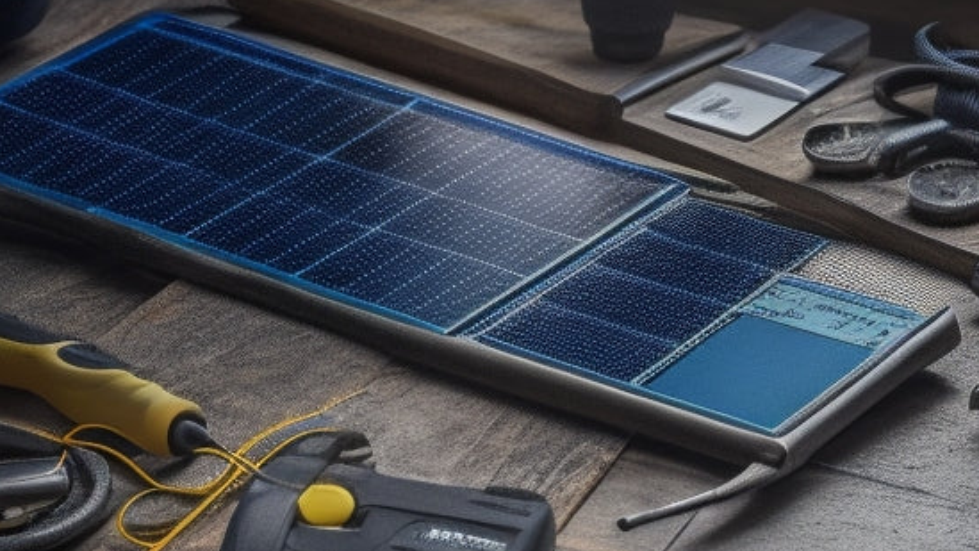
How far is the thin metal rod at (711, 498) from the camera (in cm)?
140.7
